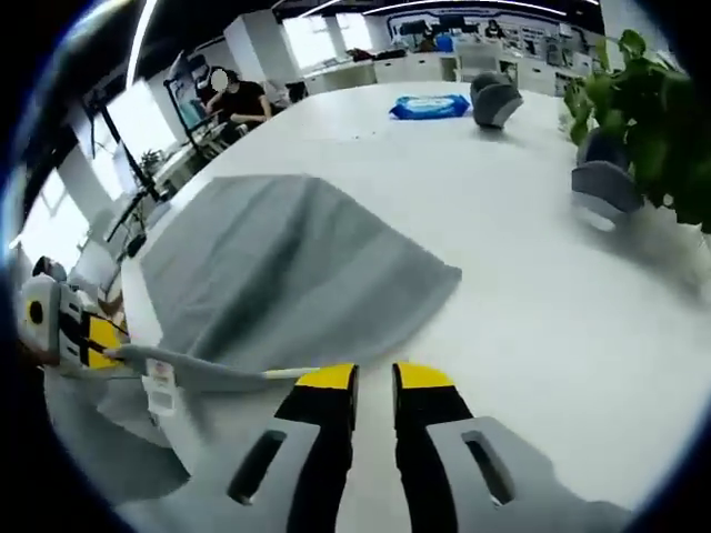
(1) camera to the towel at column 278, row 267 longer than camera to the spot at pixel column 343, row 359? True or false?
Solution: true
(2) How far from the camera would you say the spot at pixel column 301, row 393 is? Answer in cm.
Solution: 7.4 cm
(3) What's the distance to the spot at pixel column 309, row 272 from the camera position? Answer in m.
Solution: 0.240 m
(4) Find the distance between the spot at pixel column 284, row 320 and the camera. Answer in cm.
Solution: 21.0 cm
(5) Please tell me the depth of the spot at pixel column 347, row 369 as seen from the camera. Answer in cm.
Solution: 9.6 cm
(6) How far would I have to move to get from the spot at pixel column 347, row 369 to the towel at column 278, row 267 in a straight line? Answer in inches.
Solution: 7.2 in
